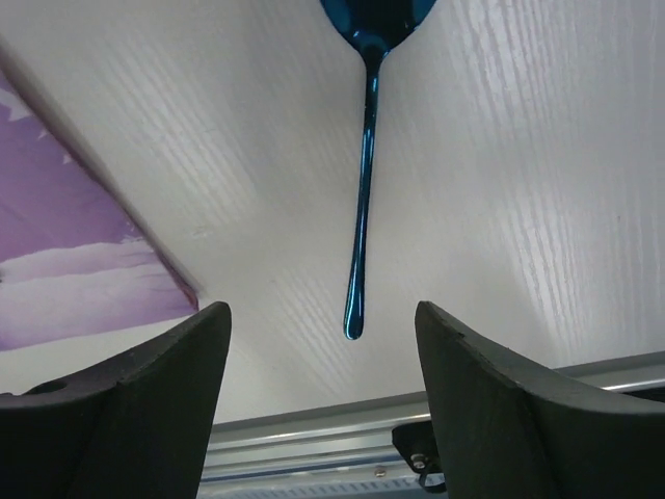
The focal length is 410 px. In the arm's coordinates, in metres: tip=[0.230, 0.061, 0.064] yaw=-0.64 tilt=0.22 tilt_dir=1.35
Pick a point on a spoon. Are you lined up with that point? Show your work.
Spoon: at (363, 207)
Going straight down, the gripper lands at: (333, 226)
Error right in the picture: about 0.014 m
Error up in the picture: about 0.013 m
Picture right, in the arm's axes = (cos(yaw), sin(yaw)) = (cos(-0.64), sin(-0.64)) = (0.802, -0.597)
Picture up, in the arm's axes = (-sin(yaw), cos(yaw)) = (0.597, 0.802)
Move = error right * picture right + error up * picture up = 0.014 * (0.802, -0.597) + 0.013 * (0.597, 0.802) = (0.019, 0.002) m
Target = tip + move = (0.230, 0.061) + (0.019, 0.002) = (0.249, 0.063) m
Length of the move = sqrt(0.019^2 + 0.002^2) = 0.019 m
Lined up (within 0.02 m)? 0.019 < 0.02, so yes
